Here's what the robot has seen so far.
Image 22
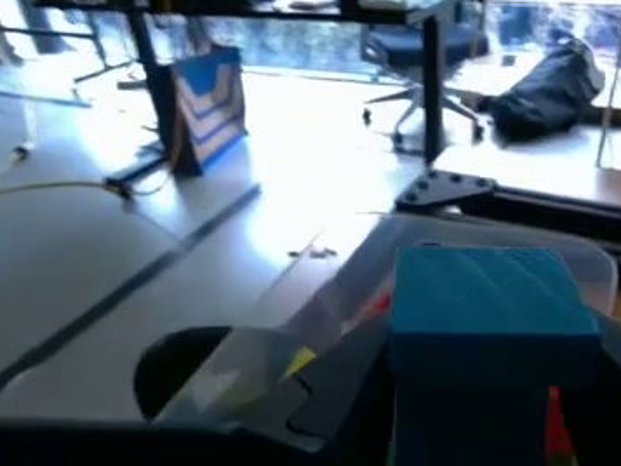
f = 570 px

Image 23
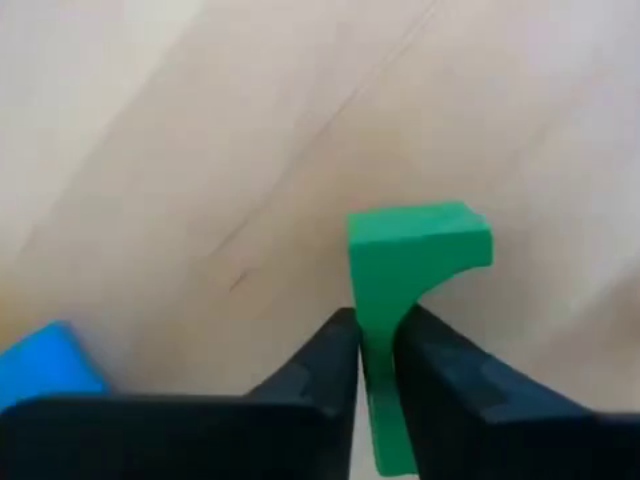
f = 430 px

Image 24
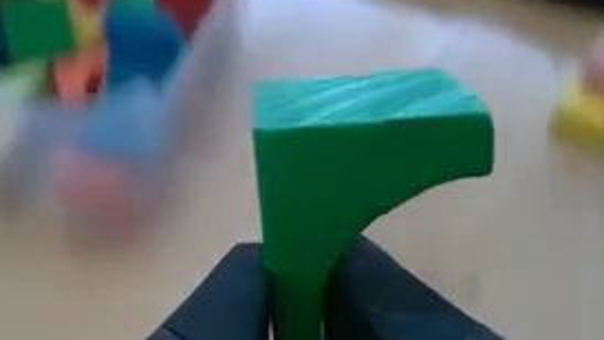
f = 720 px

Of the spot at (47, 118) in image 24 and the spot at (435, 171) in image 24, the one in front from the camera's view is the spot at (435, 171) in image 24.
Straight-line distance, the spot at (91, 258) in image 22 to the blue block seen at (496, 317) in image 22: 2.19 meters.
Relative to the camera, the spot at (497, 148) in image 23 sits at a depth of 0.12 meters.
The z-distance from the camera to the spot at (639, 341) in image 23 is 0.13 meters.
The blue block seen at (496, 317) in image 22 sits 0.08 meters from the camera.
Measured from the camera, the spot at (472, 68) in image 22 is 2.88 meters away.
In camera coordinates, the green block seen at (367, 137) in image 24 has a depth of 0.09 meters.
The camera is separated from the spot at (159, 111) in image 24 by 0.28 meters.
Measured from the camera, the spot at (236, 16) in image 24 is 0.38 meters away.
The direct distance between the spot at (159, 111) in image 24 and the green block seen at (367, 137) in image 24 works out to 0.20 meters.
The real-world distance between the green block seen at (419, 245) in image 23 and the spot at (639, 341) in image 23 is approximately 0.10 meters.
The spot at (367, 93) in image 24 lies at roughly 0.10 meters from the camera.
